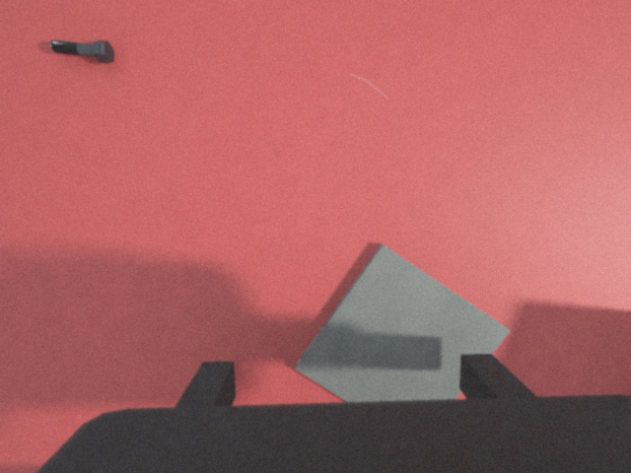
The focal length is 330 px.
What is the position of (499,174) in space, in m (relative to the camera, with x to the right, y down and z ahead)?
(0.066, -0.022, 0.117)

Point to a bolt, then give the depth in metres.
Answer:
(86,49), 0.109 metres

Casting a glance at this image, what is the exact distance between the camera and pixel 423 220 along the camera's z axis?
4.73 inches

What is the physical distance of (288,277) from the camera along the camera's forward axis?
124mm

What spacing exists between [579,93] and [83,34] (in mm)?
171

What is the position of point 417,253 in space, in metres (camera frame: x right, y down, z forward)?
(0.038, 0.006, 0.122)

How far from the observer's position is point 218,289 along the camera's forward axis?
125 millimetres

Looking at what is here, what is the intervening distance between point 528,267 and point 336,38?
10.7 centimetres

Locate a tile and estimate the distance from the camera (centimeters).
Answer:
[397, 336], 12.3 centimeters

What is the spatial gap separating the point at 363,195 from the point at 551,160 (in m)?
0.067

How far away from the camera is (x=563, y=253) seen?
12.1cm

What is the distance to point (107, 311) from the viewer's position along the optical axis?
0.127m

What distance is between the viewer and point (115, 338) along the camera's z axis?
129 millimetres

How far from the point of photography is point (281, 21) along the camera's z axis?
0.111 metres

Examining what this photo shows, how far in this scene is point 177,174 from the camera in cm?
11.9

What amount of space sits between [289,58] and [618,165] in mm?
121
